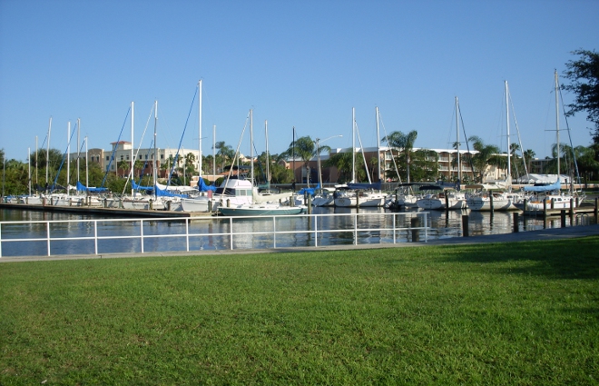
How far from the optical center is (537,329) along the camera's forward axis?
7562 mm

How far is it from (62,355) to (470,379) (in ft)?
16.0

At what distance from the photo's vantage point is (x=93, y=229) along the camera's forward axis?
44.9 metres

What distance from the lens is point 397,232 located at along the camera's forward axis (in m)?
38.1

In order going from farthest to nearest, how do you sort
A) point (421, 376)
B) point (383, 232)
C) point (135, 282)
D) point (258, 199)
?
point (258, 199), point (383, 232), point (135, 282), point (421, 376)

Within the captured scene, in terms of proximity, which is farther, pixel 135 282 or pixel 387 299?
pixel 135 282

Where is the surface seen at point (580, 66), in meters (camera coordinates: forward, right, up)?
(19.67, 9.45, 4.25)

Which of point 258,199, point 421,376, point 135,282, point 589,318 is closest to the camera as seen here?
point 421,376

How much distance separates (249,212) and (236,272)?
39726mm

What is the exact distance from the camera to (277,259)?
15.3 metres

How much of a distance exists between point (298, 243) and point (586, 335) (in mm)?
23806

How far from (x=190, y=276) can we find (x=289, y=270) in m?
2.15

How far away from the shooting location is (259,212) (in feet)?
172

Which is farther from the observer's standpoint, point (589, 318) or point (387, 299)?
point (387, 299)

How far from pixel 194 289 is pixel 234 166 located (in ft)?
182

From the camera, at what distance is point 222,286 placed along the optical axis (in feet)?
35.7

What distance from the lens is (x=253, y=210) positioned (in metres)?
52.0

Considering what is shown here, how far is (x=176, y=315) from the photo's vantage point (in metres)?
8.80

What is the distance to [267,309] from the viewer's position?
352 inches

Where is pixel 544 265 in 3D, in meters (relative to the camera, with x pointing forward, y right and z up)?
(11.97, 5.03, -1.49)

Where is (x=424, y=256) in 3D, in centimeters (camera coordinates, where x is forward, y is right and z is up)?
(1463, 312, -159)

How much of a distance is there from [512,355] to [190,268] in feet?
27.0

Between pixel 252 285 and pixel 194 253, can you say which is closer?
pixel 252 285
